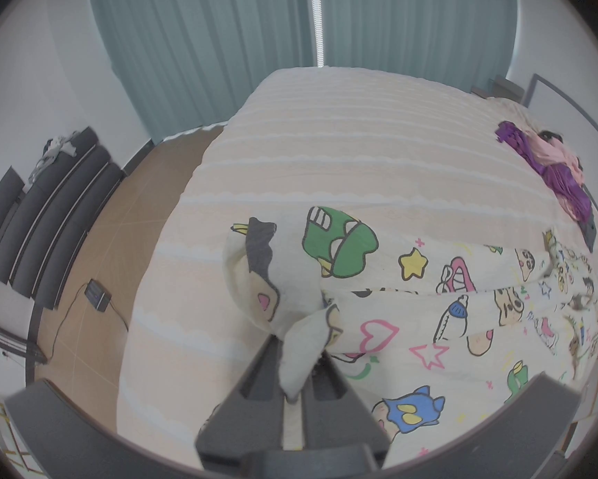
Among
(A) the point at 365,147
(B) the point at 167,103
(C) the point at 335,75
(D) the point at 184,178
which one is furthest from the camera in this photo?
(B) the point at 167,103

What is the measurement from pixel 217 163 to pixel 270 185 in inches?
4.53

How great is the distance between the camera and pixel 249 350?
116 mm

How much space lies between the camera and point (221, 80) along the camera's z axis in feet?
3.427

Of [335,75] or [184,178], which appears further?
[184,178]

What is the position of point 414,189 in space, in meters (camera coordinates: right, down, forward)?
(0.142, -0.061, 0.194)

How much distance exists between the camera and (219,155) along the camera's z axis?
267mm

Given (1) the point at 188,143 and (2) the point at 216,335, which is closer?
(2) the point at 216,335

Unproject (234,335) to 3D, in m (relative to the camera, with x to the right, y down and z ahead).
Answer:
(-0.048, 0.073, 0.122)

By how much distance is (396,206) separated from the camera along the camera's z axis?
18.1 centimetres

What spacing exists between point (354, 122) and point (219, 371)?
1.326ft

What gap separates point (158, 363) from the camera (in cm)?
10.7

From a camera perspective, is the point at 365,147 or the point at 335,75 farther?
the point at 335,75

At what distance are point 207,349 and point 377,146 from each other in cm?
32.8

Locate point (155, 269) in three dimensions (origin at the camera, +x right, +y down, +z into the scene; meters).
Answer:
(-0.153, 0.032, 0.158)

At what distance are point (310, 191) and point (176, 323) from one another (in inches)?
7.39

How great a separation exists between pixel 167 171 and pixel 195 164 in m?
0.246

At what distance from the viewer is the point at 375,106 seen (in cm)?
35.1

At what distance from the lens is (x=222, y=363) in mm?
111

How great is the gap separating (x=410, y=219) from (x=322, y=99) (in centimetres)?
40.5

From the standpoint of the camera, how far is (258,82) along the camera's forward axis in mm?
1091

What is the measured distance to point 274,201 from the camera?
0.195 metres

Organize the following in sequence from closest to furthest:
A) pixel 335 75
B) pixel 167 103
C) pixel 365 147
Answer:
pixel 365 147 < pixel 335 75 < pixel 167 103
